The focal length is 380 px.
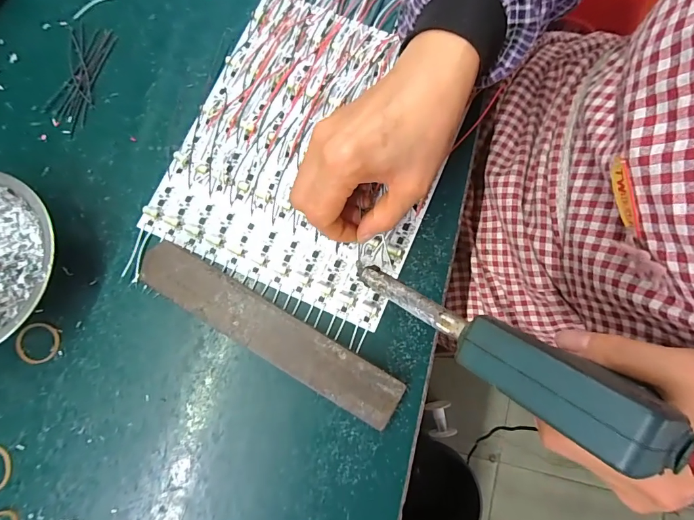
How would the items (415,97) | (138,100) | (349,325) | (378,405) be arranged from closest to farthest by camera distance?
(415,97), (378,405), (349,325), (138,100)

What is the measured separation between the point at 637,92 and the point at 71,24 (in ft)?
1.391

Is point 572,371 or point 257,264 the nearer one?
point 572,371

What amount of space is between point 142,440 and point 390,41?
35.0 centimetres

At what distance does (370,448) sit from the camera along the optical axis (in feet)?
0.843

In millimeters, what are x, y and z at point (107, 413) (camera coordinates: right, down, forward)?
(-166, 107, 260)

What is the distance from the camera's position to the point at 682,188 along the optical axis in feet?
0.582

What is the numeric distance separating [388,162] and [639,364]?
0.163 metres

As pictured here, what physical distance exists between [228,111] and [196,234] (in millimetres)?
102

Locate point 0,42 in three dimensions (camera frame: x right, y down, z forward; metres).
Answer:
(-0.293, -0.184, 0.319)

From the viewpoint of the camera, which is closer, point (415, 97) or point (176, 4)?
point (415, 97)

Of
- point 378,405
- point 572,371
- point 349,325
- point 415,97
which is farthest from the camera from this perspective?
point 349,325

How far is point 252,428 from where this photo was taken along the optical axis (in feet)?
0.843

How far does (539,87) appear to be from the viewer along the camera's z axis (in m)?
0.366

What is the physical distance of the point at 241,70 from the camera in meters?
0.307

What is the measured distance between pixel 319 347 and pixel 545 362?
140 millimetres

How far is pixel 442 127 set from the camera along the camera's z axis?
0.213 m

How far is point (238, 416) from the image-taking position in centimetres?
25.9

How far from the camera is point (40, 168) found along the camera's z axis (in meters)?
0.298

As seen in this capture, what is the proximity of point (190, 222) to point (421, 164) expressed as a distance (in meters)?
0.178

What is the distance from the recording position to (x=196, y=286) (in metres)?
0.262

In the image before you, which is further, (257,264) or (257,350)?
(257,264)

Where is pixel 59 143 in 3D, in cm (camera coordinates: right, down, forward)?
(-23.2, -9.4, 30.4)
